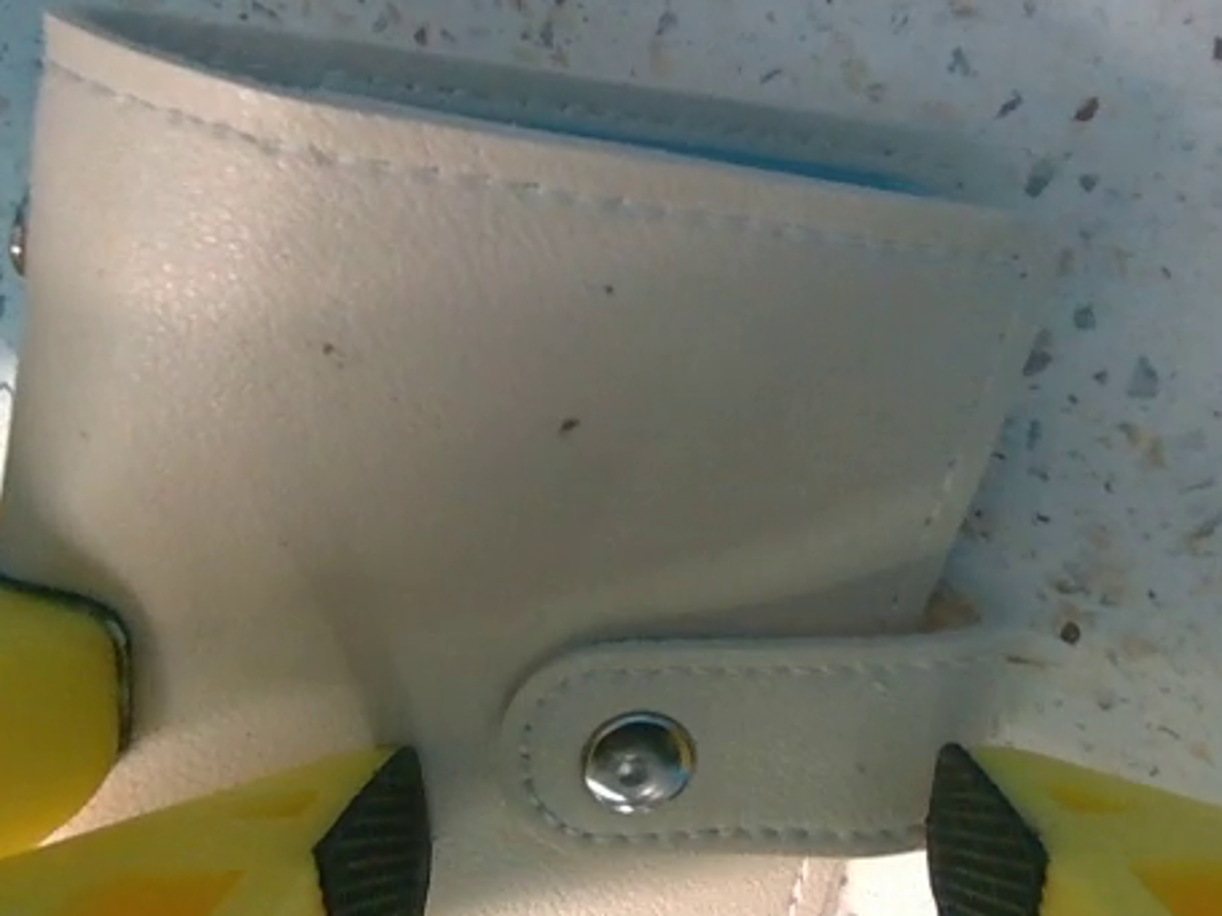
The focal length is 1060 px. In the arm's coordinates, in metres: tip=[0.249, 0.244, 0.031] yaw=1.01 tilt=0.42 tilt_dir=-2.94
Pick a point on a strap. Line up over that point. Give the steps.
Strap: at (737, 742)
Where the gripper would land: (674, 799)
Gap right in the image ≈ 0.006 m
Gap up in the image ≈ 0.006 m
Image right, in the arm's axes = (cos(yaw), sin(yaw)) = (cos(1.01), sin(1.01)) = (0.532, 0.847)
Image up, in the arm's axes = (-sin(yaw), cos(yaw)) = (-0.847, 0.532)
Move = gap right × image right + gap up × image up = 0.006 × (0.532, 0.847) + 0.006 × (-0.847, 0.532) = (-0.002, 0.008) m
Target = tip + move = (0.249, 0.244) + (-0.002, 0.008) = (0.247, 0.252) m
Length of the move = √((-0.002)² + 0.008²) = 0.008 m
Lined up to begin with (within 0.02 m)? 0.008 < 0.02, so yes
